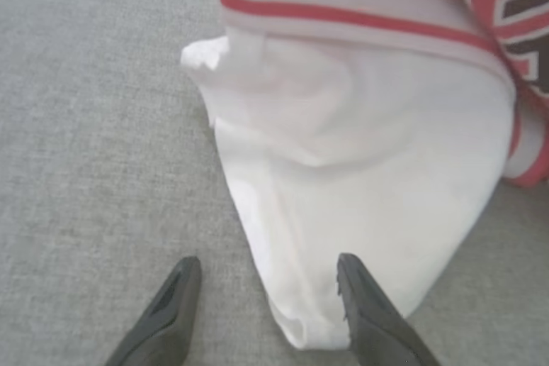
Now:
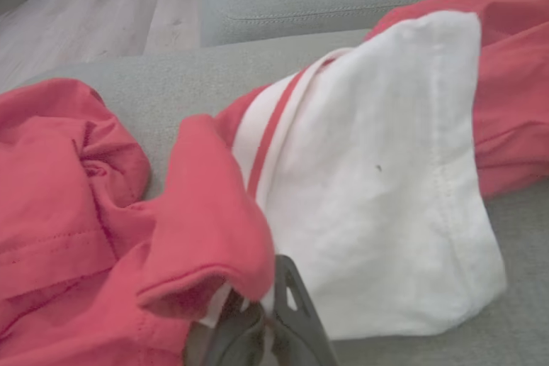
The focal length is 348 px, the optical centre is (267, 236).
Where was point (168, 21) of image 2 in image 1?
out of view
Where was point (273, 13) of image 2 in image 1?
out of view
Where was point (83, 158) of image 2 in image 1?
out of view
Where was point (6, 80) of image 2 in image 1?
out of view
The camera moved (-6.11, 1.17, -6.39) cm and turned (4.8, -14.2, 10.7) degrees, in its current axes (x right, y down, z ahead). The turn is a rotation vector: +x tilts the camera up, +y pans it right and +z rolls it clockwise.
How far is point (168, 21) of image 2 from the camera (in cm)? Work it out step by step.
In image 1: out of view, so can't triangulate
Depth ≈ 131.8 cm
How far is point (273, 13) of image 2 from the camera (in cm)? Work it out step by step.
In image 1: out of view, so can't triangulate
Depth ≈ 46.8 cm
